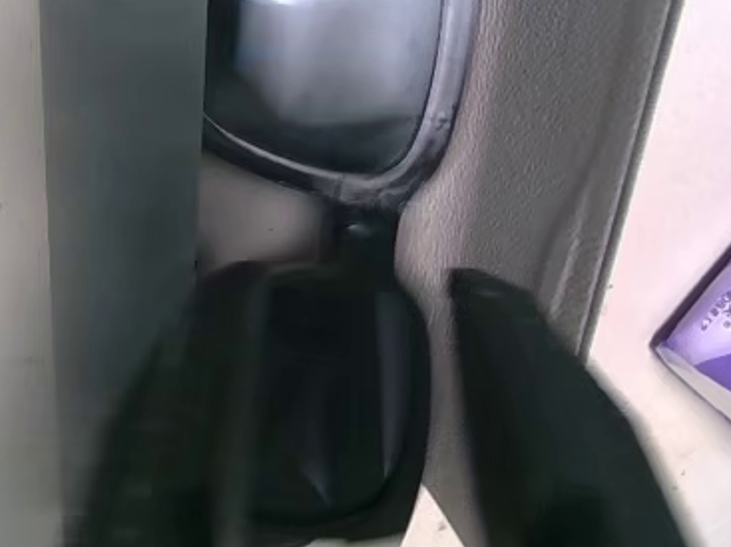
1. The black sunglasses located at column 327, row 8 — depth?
0.128 m
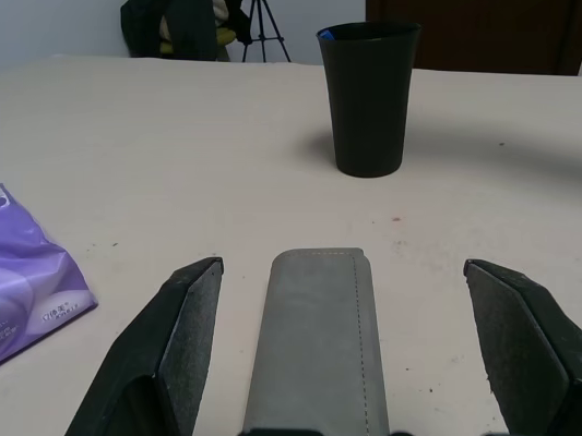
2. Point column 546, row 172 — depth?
0.349 m
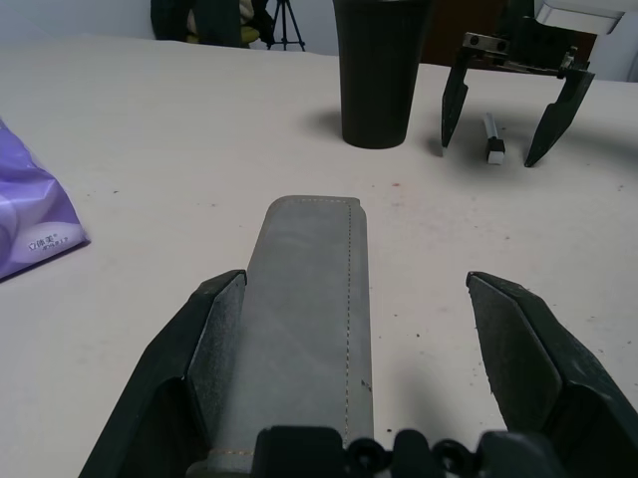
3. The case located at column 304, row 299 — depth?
0.161 m
